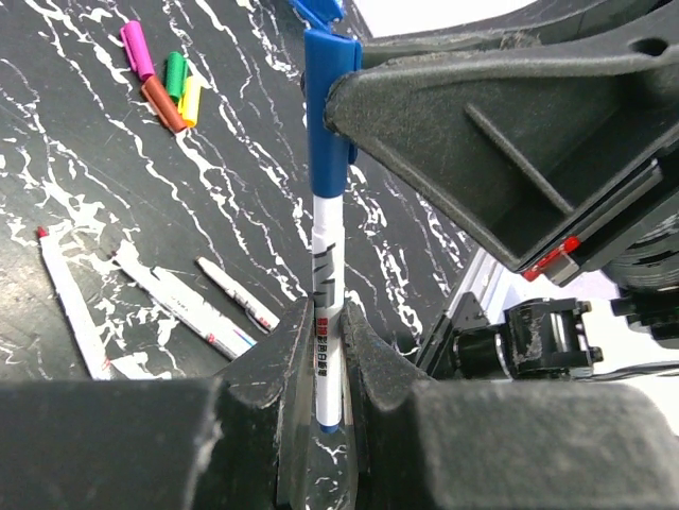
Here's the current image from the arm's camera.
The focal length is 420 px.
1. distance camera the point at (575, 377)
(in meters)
0.397 m
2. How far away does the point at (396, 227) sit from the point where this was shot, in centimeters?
48.9 cm
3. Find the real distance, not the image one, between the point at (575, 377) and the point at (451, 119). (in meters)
0.388 m
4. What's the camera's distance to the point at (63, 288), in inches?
8.8 in
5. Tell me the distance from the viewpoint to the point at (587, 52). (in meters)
0.101 m
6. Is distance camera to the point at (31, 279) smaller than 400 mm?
yes
